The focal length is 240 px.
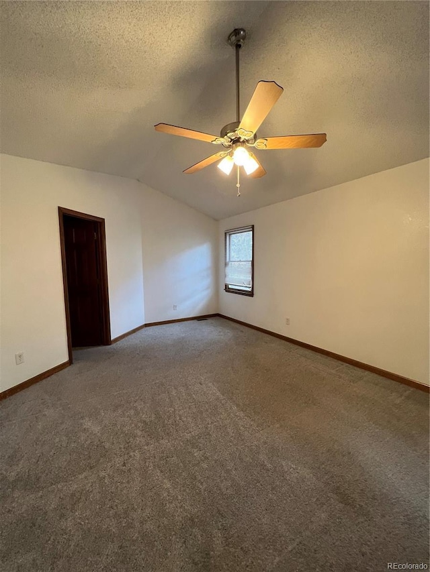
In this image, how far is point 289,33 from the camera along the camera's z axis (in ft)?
5.37

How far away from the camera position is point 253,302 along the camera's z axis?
4672 mm

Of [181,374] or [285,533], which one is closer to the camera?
[285,533]

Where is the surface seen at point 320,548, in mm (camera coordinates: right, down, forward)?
(494, 1238, 1128)

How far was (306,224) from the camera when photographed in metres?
3.53

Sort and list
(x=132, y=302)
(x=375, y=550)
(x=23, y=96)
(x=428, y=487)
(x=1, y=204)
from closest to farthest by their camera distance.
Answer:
1. (x=375, y=550)
2. (x=428, y=487)
3. (x=23, y=96)
4. (x=1, y=204)
5. (x=132, y=302)

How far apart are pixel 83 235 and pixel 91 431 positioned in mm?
2888

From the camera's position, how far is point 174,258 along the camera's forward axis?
5125mm

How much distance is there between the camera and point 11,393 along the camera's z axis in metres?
2.43

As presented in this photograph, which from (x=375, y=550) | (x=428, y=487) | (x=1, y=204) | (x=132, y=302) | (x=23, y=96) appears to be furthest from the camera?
(x=132, y=302)

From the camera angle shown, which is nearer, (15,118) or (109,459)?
(109,459)

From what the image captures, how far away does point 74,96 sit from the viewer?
79.7 inches

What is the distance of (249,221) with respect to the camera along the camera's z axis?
4598 mm

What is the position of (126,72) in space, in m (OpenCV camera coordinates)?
(-0.69, -1.68, 1.88)

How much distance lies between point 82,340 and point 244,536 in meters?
3.62

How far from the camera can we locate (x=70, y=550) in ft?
3.68

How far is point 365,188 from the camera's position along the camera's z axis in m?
2.82

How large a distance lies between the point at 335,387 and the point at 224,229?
384 centimetres

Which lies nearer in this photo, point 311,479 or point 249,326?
point 311,479

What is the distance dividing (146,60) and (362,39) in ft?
4.89

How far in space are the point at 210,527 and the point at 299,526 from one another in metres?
0.46

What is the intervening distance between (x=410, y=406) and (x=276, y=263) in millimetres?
2509

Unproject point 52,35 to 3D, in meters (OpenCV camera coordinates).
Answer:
(-1.04, -1.61, 1.54)
